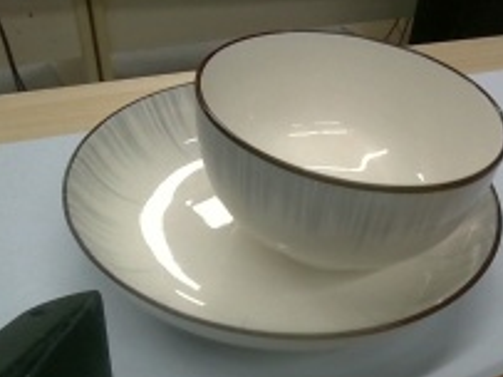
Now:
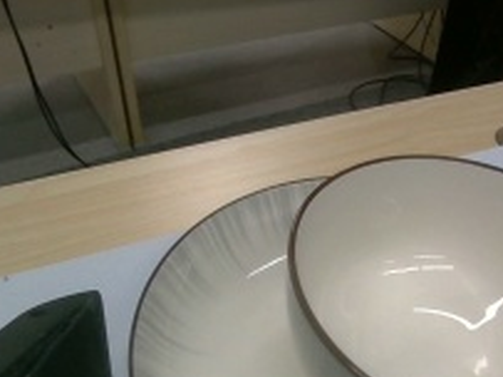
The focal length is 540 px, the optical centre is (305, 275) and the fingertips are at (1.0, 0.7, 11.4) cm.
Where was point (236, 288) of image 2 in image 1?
[168, 158]
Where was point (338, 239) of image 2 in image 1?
[246, 100]
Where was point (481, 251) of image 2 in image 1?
[372, 115]
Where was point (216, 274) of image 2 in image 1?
[153, 145]
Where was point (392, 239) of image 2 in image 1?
[295, 105]
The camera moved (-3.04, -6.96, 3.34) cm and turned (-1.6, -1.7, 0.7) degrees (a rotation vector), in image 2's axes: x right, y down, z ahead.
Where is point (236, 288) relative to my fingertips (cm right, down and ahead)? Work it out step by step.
Same point in image 1: (168, 158)
Lens distortion: small
With the camera's turn undone = (168, 158) rotated by (1.6, 1.7, -0.7) degrees = (183, 145)
Shift in y = 145 - 288 = -143 px
Pixels from centre = 145 - 275 = -130 px
Depth = (focal length * move down - pixels from centre * move ahead) / shift = (540 * (-6.96) - (-130) * 3.34) / (-143) = (-3758.4 - (-434.2)) / (-143) = -3324.2 / (-143) = 23.2 cm
Right of the camera = (x - centre x) * depth / focal length = (236 - 305) * 23.2 / 540 = -3.0 cm
Down from the camera = (y - centre y) * depth / focal length = (288 - 275) * 23.2 / 540 = 0.6 cm
Offset = (right, down, depth) - fingertips = (-3.0, 0.6, 23.2) - (1.0, 0.7, 11.4) = (-4.0, -0.1, 11.8) cm
Between the fingers? no
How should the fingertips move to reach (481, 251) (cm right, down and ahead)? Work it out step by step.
Same point in image 1: (372, 115)
Lens distortion: small
With the camera's turn undone = (372, 115) rotated by (1.6, 1.7, -0.7) degrees = (387, 97)
Shift in y = 97 - 251 = -154 px
Pixels from centre = 97 - 275 = -178 px
Depth = (focal length * move down - pixels from centre * move ahead) / shift = (540 * (-6.96) - (-178) * 3.34) / (-154) = (-3758.4 - (-594.52)) / (-154) = -3163.88 / (-154) = 20.5 cm
Right of the camera = (x - centre x) * depth / focal length = (481 - 305) * 20.5 / 540 = 6.7 cm
Down from the camera = (y - centre y) * depth / focal length = (251 - 275) * 20.5 / 540 = -0.9 cm
Offset = (right, down, depth) - fingertips = (6.7, -0.9, 20.5) - (1.0, 0.7, 11.4) = (5.7, -1.6, 9.1) cm
Between the fingers? no
